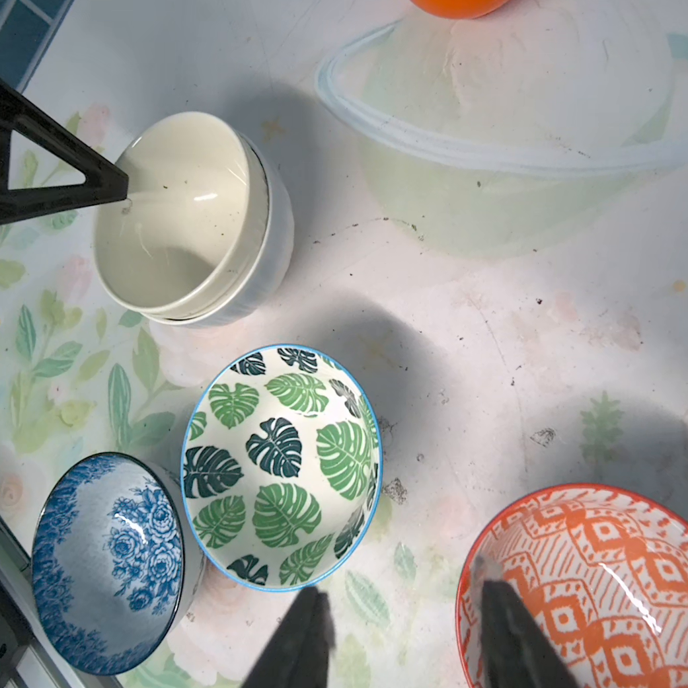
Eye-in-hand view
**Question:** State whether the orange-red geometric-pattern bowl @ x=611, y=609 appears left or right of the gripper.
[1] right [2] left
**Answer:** 1

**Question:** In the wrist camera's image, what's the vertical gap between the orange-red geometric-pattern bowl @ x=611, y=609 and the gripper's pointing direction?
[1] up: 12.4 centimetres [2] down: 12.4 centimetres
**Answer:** 2

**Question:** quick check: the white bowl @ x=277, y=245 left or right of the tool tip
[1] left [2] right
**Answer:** 1

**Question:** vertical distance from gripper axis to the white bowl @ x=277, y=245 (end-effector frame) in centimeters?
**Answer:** up: 2.0 centimetres

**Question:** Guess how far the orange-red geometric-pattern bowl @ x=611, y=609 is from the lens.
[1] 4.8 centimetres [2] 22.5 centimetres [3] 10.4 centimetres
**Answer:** 2

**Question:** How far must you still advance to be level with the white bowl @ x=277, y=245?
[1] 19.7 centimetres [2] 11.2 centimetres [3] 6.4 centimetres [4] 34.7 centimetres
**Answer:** 1

